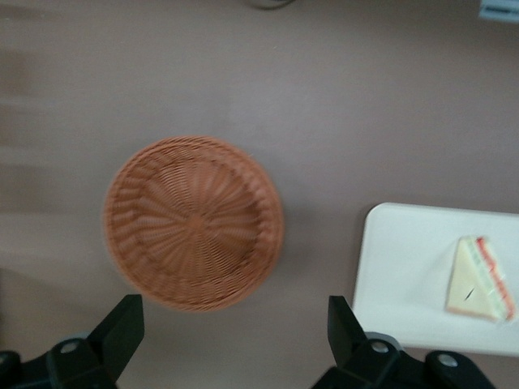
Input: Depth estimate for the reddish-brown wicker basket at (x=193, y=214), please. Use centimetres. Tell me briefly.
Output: The reddish-brown wicker basket at (x=193, y=214) sits 55.1 cm from the camera.
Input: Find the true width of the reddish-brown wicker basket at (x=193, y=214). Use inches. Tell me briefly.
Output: Measured across, the reddish-brown wicker basket at (x=193, y=214) comes to 11.4 in.
